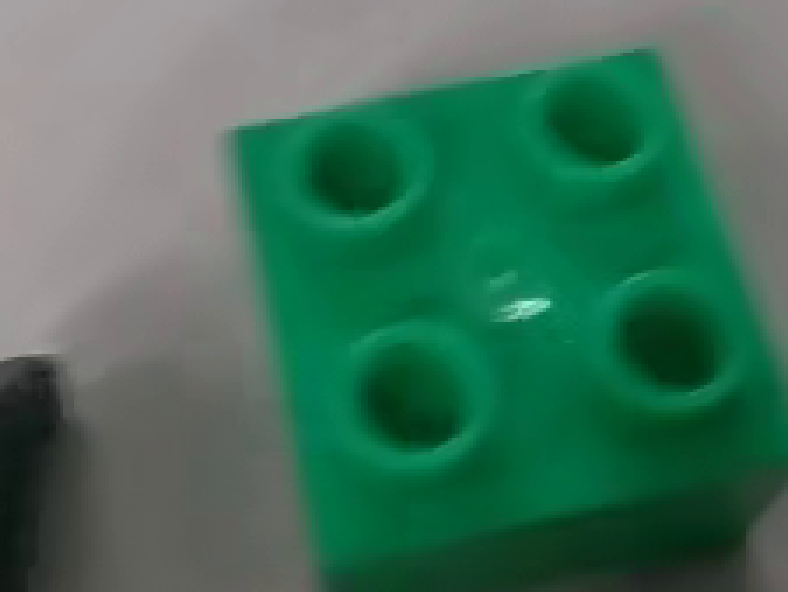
Compared to 0.84 inches, is the green block located at (537,390) wider? (yes/no)

yes

